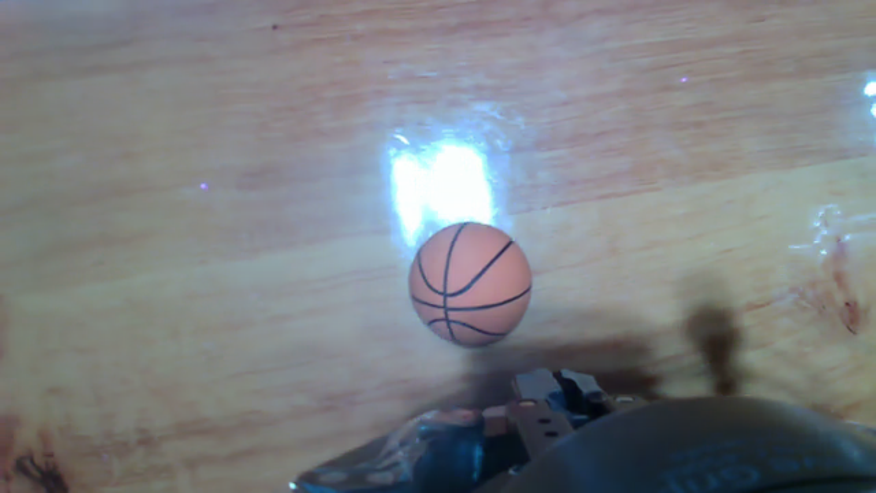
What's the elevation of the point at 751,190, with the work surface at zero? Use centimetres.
0.0 cm

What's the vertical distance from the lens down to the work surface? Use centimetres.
33.6 cm

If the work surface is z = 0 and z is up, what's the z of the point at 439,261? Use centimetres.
5.4 cm

